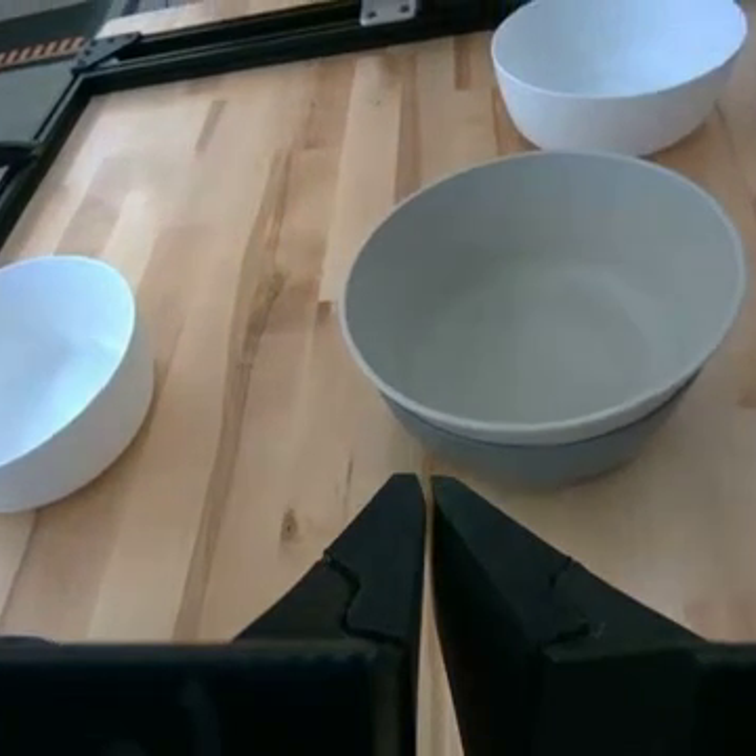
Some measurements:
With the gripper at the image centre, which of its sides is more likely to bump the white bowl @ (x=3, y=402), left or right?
left

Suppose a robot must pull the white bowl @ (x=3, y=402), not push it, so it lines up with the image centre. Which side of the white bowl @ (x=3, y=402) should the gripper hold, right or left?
right

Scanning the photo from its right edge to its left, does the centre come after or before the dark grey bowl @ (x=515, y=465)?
after

